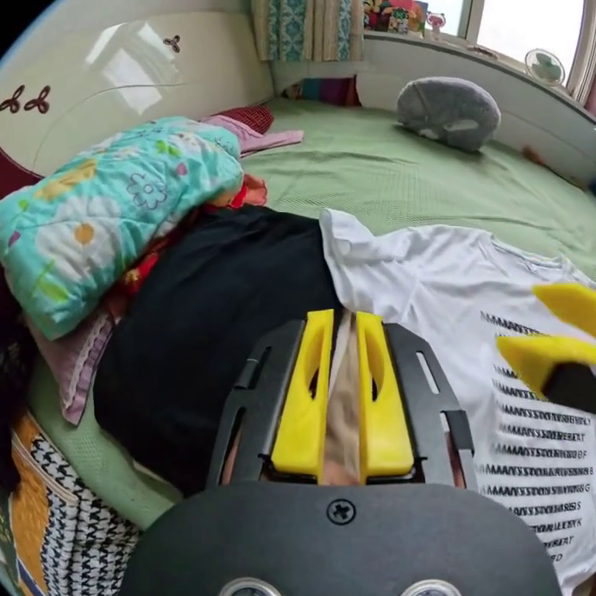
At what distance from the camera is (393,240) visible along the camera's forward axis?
1.246ft

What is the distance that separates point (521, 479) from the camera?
16.5cm

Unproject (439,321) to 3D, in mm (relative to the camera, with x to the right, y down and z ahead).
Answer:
(196, 29, 298)

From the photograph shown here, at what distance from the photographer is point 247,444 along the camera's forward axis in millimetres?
65

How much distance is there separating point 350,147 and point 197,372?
824 mm

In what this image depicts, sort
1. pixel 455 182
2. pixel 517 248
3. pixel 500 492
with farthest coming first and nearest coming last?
pixel 455 182, pixel 517 248, pixel 500 492

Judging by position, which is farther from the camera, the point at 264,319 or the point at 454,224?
the point at 454,224

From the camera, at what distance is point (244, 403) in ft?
0.258

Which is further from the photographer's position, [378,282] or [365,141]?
[365,141]

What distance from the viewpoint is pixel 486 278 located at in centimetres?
34.2

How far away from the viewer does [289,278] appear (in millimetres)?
265

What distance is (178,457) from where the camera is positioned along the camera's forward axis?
206 millimetres

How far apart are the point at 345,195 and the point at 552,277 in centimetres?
51.3

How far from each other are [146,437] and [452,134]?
1.295 metres

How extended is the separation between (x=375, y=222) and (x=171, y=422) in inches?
18.65

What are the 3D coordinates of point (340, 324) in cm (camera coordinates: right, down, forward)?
(4.1, 2.5, 23.1)

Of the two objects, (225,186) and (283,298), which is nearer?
(283,298)

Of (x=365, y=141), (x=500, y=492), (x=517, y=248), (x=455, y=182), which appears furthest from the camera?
(x=365, y=141)

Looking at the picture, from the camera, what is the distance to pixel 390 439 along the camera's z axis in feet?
0.199

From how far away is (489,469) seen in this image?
18.9 cm

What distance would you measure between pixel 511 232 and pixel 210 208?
0.682 meters

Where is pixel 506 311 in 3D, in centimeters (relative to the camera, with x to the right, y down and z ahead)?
(34.5, 1.3, 30.6)

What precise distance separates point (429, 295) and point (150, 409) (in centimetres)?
38.5
